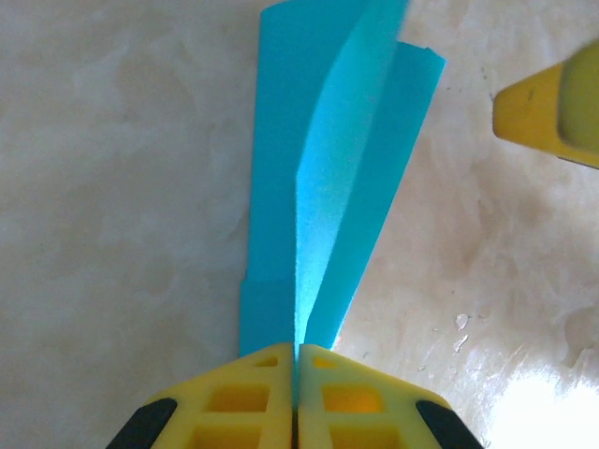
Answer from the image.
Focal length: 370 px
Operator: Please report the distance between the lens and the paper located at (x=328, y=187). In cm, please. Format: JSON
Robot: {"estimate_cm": 12.1}
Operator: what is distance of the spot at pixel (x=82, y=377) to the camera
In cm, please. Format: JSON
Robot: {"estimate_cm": 10.1}
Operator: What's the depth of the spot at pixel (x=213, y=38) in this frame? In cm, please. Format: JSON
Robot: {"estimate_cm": 12.9}
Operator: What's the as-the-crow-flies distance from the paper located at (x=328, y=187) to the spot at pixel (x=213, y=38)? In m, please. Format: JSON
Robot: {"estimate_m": 0.067}
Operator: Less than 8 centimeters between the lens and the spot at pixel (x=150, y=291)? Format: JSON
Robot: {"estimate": false}
